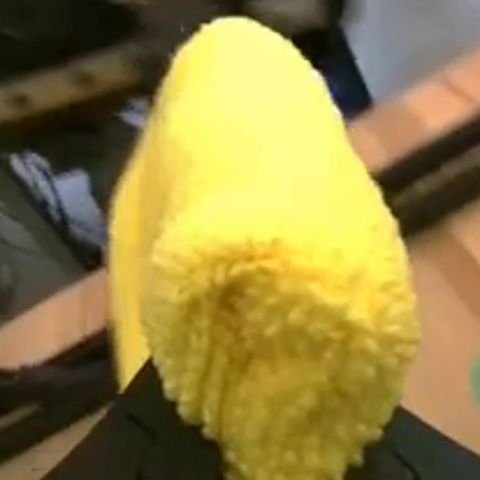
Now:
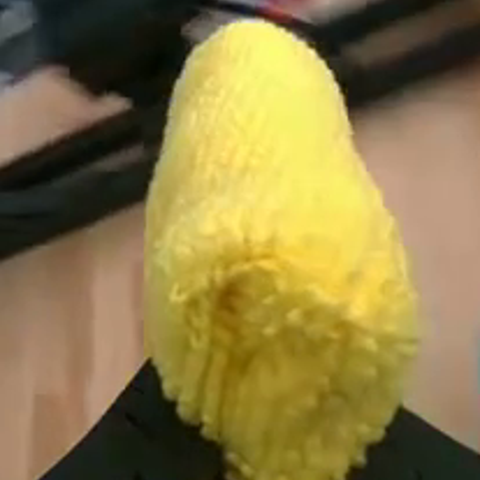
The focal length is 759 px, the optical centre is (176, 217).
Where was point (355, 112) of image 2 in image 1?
hidden
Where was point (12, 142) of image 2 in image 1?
[58, 340]
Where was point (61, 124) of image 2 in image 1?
[100, 319]
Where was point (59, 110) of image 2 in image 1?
[96, 310]
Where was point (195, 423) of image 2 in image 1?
on the gripper
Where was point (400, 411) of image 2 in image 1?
on the gripper
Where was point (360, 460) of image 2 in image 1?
on the gripper
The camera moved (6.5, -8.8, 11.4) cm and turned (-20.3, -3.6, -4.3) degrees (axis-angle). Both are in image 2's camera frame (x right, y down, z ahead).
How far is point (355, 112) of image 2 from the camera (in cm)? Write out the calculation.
Match in image 1: hidden, so can't triangulate
Depth ≈ 44.2 cm
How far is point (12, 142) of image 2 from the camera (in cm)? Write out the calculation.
Match in image 1: (58, 340)
Lens distortion: small
With the camera's turn undone = (58, 340) rotated by (20.3, 3.6, 4.3) degrees = (107, 61)
Shift in x = 107 - 12 = 95 px
Pixels from centre = 107 - 176 = -69 px
Depth = (focal length * move right - pixels from centre * move ahead) / shift = (759 * 6.5 - (-69) * 11.4) / 95 = (4933.5 - (-786.6)) / 95 = 5720.1 / 95 = 60.2 cm
